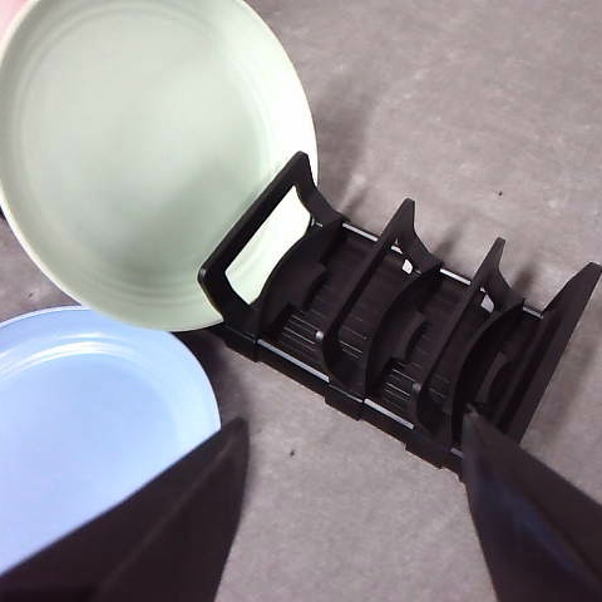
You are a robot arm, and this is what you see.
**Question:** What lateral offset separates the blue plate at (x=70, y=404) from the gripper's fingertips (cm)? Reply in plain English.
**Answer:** The lateral move that lines the hand up with the blue plate is 17.3 cm to the left.

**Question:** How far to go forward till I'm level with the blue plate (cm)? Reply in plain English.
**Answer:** In the gripper's forward direction, the gap from the tips to the blue plate measures 19.7 cm.

